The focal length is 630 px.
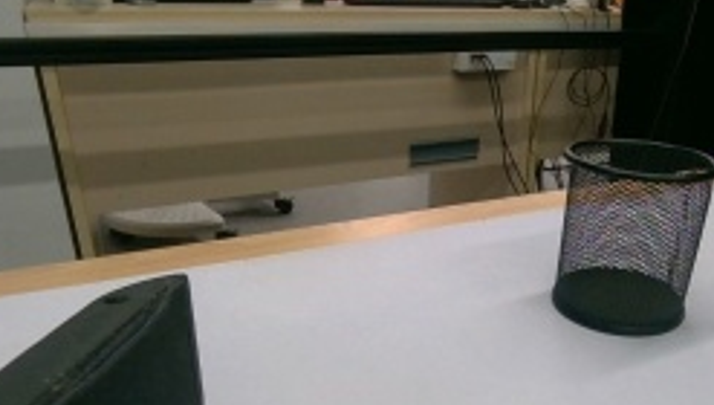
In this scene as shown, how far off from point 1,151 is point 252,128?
498mm

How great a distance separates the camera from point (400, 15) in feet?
5.111

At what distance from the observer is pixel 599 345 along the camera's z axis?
1.113 feet

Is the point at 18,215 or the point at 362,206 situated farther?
the point at 362,206

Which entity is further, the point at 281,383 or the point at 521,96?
the point at 521,96

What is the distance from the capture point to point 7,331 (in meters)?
0.380

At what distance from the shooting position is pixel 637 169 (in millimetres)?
387

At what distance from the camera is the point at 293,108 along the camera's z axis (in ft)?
5.035

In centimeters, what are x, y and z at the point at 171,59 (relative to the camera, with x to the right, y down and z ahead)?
(-30.7, -23.9, 112.8)

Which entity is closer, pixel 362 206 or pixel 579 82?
pixel 579 82

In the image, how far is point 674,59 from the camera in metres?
1.426

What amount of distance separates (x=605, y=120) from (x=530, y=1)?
41.0 cm

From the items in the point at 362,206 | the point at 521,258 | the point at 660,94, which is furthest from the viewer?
the point at 362,206

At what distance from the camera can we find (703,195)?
0.326m

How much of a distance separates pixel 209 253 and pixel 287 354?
0.206 m

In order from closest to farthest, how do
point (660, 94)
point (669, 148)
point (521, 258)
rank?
point (669, 148), point (521, 258), point (660, 94)

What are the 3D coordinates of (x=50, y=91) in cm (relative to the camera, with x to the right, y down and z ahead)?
(-60.4, -21.8, 135.2)

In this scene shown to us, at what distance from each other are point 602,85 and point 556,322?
1613 millimetres

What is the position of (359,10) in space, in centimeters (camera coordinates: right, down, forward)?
(1.3, -45.9, 155.9)

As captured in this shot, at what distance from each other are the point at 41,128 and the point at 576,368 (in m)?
1.268

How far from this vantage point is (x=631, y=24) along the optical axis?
1.473 metres

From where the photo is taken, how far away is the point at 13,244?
4.507 feet

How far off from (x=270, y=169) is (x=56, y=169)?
45.1cm
